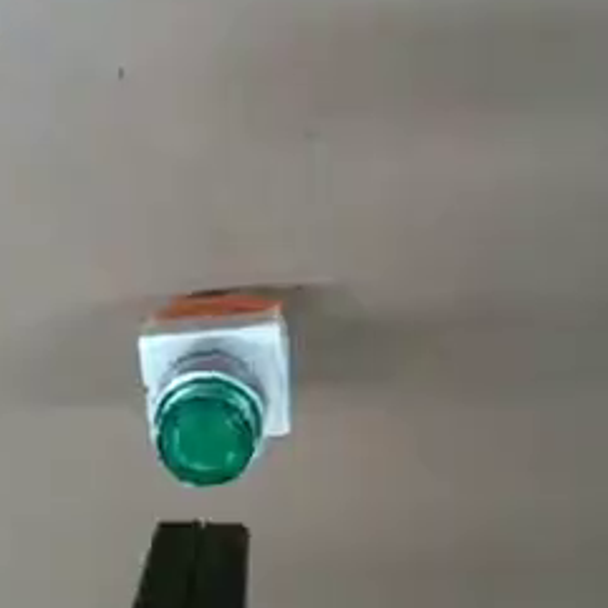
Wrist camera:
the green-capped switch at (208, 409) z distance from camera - 22 cm
